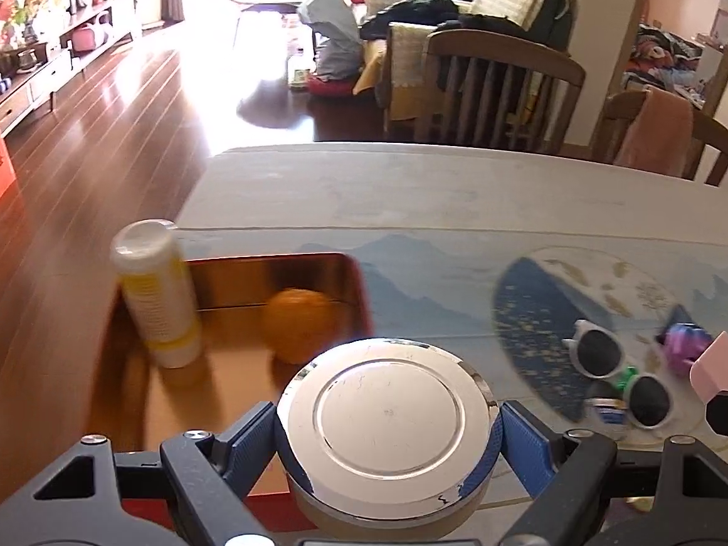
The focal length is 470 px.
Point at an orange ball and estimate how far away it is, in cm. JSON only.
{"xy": [298, 324], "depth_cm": 31.3}
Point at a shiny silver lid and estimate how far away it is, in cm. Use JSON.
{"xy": [387, 422], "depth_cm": 14.0}
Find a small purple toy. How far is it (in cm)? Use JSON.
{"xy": [683, 343], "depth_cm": 36.2}
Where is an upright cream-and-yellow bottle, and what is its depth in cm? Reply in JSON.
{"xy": [158, 293], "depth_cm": 27.3}
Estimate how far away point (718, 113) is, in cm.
108.6
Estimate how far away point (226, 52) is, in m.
3.074
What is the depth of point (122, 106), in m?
2.341
